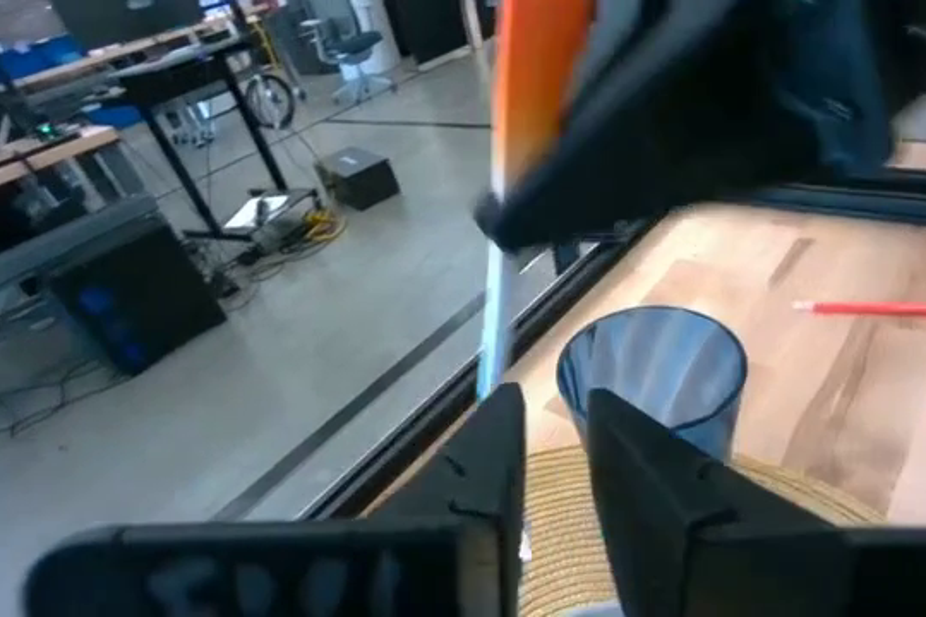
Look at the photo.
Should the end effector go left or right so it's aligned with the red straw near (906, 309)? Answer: Right
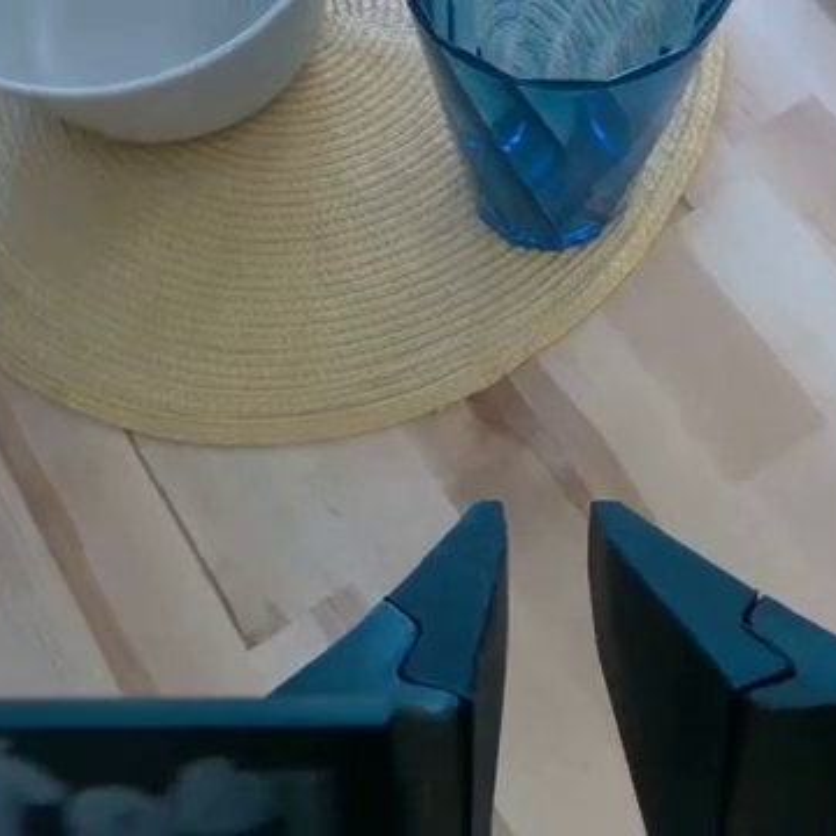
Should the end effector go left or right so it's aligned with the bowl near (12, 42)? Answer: Left
